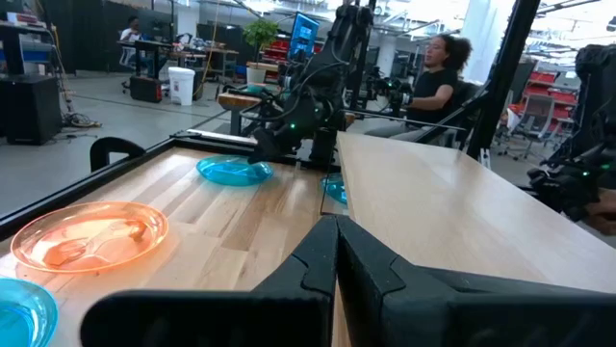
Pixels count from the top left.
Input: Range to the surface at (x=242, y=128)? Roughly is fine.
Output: It's roughly 2.0 m from the lens.
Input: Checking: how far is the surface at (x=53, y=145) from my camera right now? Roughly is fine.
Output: Depth: 3.0 m.
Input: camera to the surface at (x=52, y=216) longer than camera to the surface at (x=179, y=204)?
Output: no
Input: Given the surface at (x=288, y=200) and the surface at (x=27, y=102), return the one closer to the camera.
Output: The surface at (x=288, y=200) is nearer the lens.
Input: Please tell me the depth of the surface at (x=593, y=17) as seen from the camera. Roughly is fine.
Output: Close to 4.0 m.
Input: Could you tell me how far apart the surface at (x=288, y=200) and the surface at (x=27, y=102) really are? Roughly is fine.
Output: They're about 3.5 m apart.
